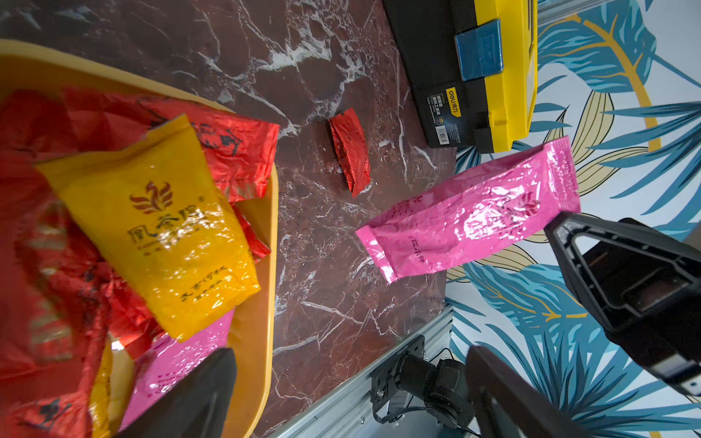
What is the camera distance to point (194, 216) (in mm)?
122

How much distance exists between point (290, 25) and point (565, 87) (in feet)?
2.183

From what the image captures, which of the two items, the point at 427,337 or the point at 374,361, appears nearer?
the point at 374,361

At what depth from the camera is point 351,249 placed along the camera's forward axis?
374 mm

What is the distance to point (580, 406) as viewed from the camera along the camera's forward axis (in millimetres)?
560

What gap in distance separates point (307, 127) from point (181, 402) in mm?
273

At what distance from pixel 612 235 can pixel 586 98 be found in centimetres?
60.6

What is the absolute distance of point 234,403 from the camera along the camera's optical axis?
0.205 m

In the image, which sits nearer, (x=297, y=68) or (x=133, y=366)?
(x=133, y=366)

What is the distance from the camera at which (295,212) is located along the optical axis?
29.1 centimetres

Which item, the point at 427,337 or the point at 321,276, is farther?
the point at 427,337

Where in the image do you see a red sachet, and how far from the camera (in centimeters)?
(348,151), 31.5 centimeters

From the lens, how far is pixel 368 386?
432 millimetres

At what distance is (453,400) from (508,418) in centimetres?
40.3

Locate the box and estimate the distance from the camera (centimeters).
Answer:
(262,265), 19.9 centimeters

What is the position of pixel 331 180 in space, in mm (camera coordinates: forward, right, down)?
(333, -23, -48)

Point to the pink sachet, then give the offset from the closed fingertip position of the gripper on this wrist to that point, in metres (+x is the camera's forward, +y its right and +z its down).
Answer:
(469, 224), offset (0.063, 0.078, -0.047)

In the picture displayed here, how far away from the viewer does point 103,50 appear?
164 millimetres

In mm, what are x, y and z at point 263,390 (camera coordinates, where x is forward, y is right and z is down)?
(200, -70, 131)

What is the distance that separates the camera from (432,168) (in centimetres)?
57.6
